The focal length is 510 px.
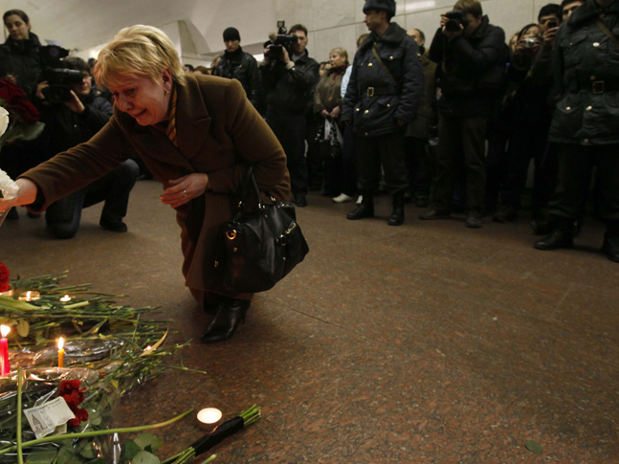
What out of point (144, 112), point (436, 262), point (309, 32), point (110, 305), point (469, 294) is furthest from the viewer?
point (309, 32)

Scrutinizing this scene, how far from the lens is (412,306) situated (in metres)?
2.34

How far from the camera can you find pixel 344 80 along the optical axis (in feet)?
14.8

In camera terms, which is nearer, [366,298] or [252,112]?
[252,112]

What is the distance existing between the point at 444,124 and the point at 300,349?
2718 millimetres

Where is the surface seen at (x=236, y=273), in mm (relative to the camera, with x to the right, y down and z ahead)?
(-259, 143, 1770)

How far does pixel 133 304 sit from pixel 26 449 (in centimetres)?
137

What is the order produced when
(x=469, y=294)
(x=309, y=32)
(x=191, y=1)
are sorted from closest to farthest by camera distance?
(x=469, y=294)
(x=309, y=32)
(x=191, y=1)

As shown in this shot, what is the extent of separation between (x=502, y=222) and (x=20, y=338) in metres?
3.43

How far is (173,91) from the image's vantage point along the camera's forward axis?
175 cm

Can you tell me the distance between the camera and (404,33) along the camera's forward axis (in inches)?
152

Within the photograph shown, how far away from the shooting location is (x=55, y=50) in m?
3.72

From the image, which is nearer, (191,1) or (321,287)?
(321,287)

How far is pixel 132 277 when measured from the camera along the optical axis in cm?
267

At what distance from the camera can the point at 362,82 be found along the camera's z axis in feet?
13.1

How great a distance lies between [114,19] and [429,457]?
10.9 m

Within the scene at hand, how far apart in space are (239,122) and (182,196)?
355mm

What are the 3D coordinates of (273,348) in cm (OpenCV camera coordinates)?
(-14, 44, 193)

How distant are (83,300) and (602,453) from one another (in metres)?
1.80

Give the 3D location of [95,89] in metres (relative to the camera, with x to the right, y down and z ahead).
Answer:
(-1.90, -1.26, 4.25)

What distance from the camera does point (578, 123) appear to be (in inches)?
120

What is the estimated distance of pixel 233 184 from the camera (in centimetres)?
199

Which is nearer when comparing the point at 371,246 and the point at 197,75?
the point at 197,75
